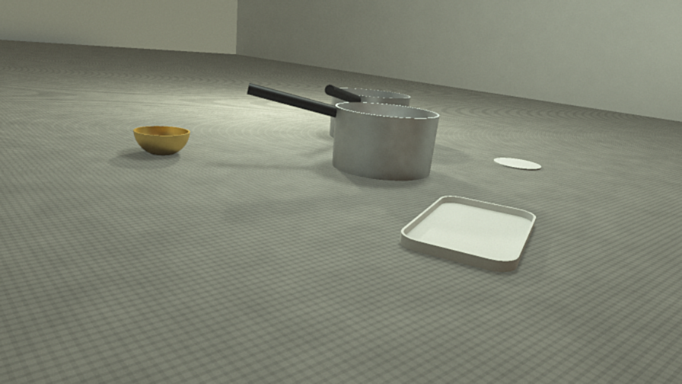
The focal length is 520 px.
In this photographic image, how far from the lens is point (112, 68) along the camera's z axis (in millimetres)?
2650

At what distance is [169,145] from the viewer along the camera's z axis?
3.076ft

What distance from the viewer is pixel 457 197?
81.6cm

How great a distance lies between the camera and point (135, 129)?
3.157ft

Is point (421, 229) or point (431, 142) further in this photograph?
point (431, 142)

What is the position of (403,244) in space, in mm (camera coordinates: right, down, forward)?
(76, 64, 630)

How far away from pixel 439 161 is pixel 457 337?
28.53 inches

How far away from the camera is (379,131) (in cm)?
90.7

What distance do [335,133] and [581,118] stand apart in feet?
5.697

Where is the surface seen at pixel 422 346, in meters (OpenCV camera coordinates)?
(0.067, 0.126, 0.421)

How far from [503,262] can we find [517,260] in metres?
0.026

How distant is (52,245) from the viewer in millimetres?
542

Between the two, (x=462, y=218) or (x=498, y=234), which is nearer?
(x=498, y=234)

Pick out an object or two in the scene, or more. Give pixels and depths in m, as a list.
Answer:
- pot (372,136): 0.912 m
- tray (470,233): 0.687 m
- bowl (161,142): 0.927 m
- coaster (517,164): 1.160 m

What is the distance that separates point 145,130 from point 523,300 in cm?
76.8

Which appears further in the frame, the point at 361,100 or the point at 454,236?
the point at 361,100

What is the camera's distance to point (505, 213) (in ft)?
2.585

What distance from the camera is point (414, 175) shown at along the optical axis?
3.107 feet
